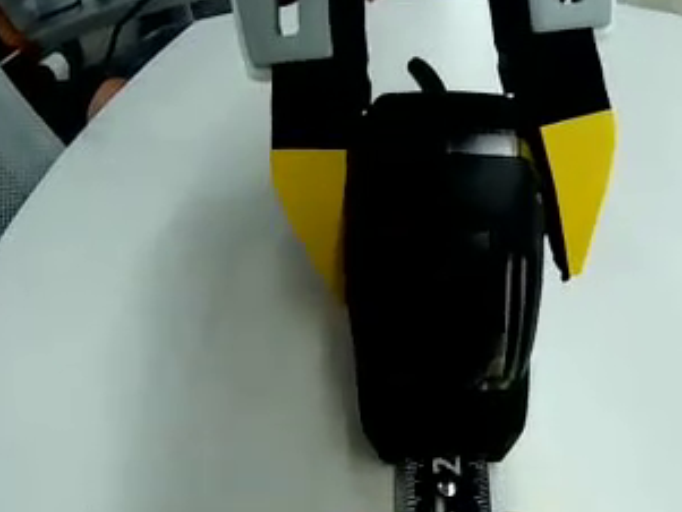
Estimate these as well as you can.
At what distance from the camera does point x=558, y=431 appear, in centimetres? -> about 12.9 centimeters
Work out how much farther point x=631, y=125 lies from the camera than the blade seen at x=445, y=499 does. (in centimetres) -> about 13.4 centimeters
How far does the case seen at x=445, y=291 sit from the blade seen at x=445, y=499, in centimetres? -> about 5.6 centimeters
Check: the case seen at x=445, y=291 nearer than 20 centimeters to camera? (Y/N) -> Y
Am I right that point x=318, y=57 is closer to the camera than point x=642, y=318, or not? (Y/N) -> Y
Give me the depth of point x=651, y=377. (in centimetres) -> about 13.4 centimeters
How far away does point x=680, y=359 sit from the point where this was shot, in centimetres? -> about 13.6 centimeters
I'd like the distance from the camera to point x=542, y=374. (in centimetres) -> about 14.4 centimeters
